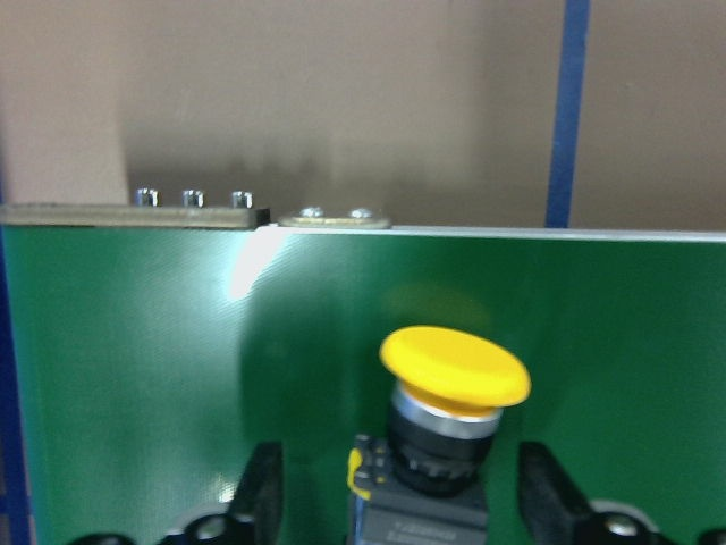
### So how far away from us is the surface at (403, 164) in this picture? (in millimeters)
230 millimeters

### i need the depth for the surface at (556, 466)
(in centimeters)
13.6 centimeters

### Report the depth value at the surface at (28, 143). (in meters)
0.231 meters

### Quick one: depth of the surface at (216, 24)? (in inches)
8.8 inches

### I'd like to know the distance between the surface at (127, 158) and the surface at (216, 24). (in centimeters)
6.9 centimeters

